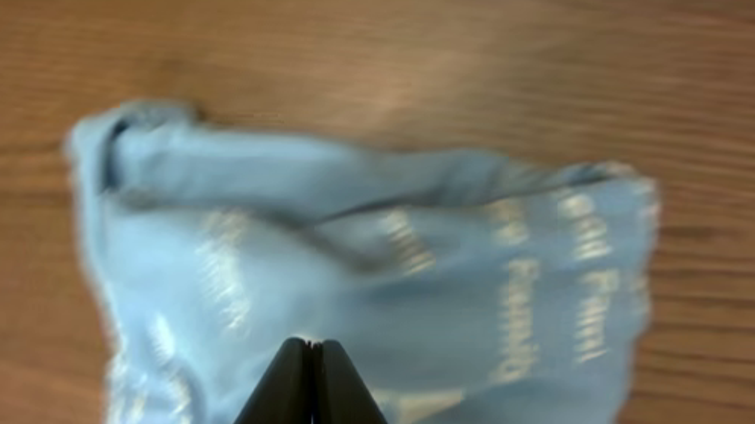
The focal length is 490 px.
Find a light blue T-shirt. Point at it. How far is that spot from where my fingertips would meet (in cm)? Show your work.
Where the fingertips would meet: at (309, 366), depth ~ 9.5 cm
Light blue T-shirt: at (447, 257), depth ~ 19.5 cm
Ahead = object depth - fingertip depth = 19.5 - 9.5 = 10.0 cm
Right of the fingertips ~ 5.4 cm
Down from the fingertips ~ -0.6 cm
Total distance = sqrt(ahead**2 + right**2 + down**2) = sqrt(10.0**2 + 5.4**2 + (-0.6)**2) = 11.4 cm
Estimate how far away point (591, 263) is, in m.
0.19
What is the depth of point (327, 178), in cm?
21.3
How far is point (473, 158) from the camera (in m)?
0.20
